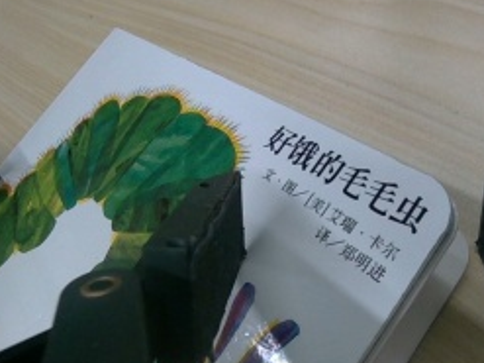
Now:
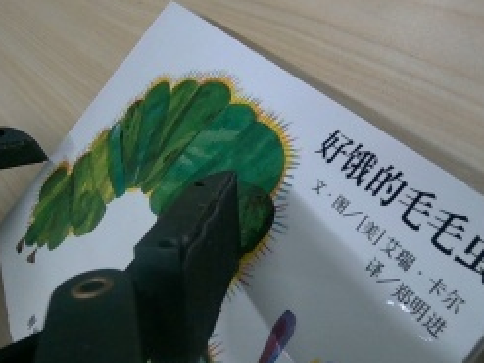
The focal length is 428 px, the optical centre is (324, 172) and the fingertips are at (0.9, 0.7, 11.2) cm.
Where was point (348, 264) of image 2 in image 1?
[299, 235]
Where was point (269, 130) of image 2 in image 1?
[219, 132]
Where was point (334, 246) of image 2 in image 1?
[285, 222]
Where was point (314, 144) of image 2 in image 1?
[262, 139]
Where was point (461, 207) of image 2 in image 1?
[391, 176]
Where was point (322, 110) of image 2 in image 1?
[268, 112]
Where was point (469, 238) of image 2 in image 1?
[399, 200]
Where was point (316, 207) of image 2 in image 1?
[267, 191]
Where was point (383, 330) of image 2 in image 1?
[333, 284]
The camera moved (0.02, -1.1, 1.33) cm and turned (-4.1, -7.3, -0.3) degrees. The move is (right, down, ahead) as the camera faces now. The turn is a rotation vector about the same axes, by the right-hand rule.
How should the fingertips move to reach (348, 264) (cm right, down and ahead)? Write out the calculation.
In image 1: (299, 235)
Lens distortion: small
With the camera's turn undone = (299, 235) rotated by (4.1, 7.3, 0.3) degrees = (353, 204)
Disparity in y = 204 - 264 = -60 px
Pixels from centre = 204 - 172 = 32 px
Depth = (focal length * move down - pixels from centre * move ahead) / disparity = (428 * (-1.1) - 32 * 1.33) / (-60) = (-470.8 - 42.56) / (-60) = -513.36 / (-60) = 8.6 cm
Right of the camera = (x - centre x) * depth / focal length = (348 - 324) * 8.6 / 428 = 0.5 cm
Down from the camera = (y - centre y) * depth / focal length = (264 - 172) * 8.6 / 428 = 1.8 cm
Offset = (right, down, depth) - fingertips = (0.5, 1.8, 8.6) - (0.9, 0.7, 11.2) = (-0.4, 1.1, -2.6) cm
Would closing now pinch that exact spot? maybe
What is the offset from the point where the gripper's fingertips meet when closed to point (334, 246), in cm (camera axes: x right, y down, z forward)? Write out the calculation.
In image 1: (285, 222)
Lens distortion: small
With the camera's turn undone = (285, 222) rotated by (4.1, 7.3, 0.3) degrees = (340, 191)
Disparity in y = 191 - 246 = -55 px
Pixels from centre = 191 - 172 = 19 px
Depth = (focal length * move down - pixels from centre * move ahead) / disparity = (428 * (-1.1) - 19 * 1.33) / (-55) = (-470.8 - 25.27) / (-55) = -496.07 / (-55) = 9.0 cm
Right of the camera = (x - centre x) * depth / focal length = (334 - 324) * 9.0 / 428 = 0.2 cm
Down from the camera = (y - centre y) * depth / focal length = (246 - 172) * 9.0 / 428 = 1.6 cm
Offset = (right, down, depth) - fingertips = (0.2, 1.6, 9.0) - (0.9, 0.7, 11.2) = (-0.7, 0.9, -2.2) cm
Would closing now pinch that exact spot? yes
